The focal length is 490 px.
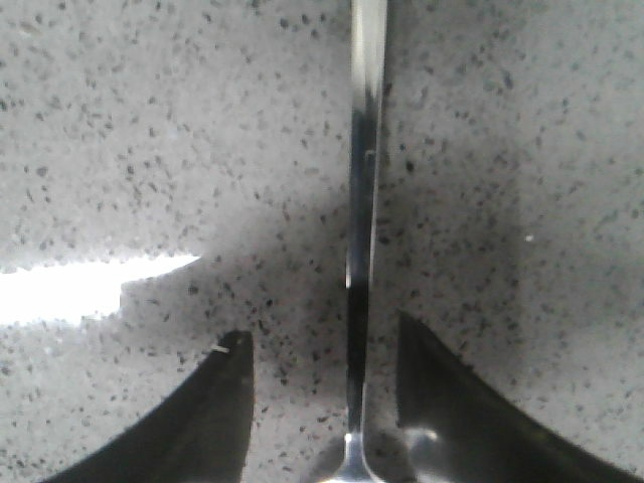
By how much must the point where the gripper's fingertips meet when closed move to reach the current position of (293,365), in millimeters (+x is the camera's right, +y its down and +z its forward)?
(-10, 6, 23)

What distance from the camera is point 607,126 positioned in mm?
135

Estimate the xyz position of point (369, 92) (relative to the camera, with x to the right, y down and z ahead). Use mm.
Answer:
(13, -36, 129)

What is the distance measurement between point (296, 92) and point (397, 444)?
4.09 inches

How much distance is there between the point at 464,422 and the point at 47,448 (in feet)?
0.397

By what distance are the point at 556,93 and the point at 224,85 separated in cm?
8.7

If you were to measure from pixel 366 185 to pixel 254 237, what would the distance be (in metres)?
0.033

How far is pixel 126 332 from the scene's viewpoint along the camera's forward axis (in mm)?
135

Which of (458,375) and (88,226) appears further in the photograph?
(88,226)

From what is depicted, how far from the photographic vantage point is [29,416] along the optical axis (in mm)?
137

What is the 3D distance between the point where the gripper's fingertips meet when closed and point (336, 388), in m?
0.029

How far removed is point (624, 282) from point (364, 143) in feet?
0.277

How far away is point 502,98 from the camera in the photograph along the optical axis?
132 millimetres

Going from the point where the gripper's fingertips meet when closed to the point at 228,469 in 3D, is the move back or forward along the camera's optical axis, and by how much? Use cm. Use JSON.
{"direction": "back", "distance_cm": 2.7}

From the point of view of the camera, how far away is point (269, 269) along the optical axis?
0.443 feet

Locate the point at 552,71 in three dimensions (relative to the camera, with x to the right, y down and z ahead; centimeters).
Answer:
(6.2, -4.2, 13.2)

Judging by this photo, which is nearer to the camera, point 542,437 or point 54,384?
point 542,437

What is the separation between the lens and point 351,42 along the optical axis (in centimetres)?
12.7

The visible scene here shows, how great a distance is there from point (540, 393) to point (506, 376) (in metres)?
0.012

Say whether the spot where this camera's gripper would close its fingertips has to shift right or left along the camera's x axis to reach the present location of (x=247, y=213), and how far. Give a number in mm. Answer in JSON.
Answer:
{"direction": "left", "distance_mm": 22}

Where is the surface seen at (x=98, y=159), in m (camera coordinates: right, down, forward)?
(-0.057, -0.018, 0.128)

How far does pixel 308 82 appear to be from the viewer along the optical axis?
128 mm

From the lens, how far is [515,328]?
0.142 metres

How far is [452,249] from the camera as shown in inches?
5.41

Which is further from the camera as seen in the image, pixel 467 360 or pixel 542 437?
pixel 467 360
